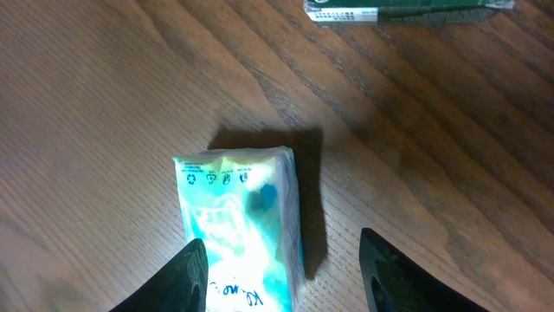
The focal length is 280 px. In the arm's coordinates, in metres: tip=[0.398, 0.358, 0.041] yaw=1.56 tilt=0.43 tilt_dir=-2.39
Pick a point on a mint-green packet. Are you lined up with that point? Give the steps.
Mint-green packet: pixel (237, 185)
Spot straight below the gripper: (291, 232)
Gap right in the picture ≈ -0.020 m
Gap up in the picture ≈ 0.021 m
Picture right, in the arm's axes = (cos(yaw), sin(yaw)) = (cos(1.56), sin(1.56)) = (0.011, 1.000)
Picture up, in the arm's axes = (-sin(yaw), cos(yaw)) = (-1.000, 0.011)
Move = gap right * picture right + gap up * picture up = -0.020 * (0.011, 1.000) + 0.021 * (-1.000, 0.011) = (-0.021, -0.020) m
Goal = tip + move = (0.398, 0.358) + (-0.021, -0.020) = (0.377, 0.338) m
Length of the move = sqrt((-0.021)^2 + (-0.020)^2) = 0.029 m
Lined up (within 0.02 m)? 0.029 >= 0.02, so no
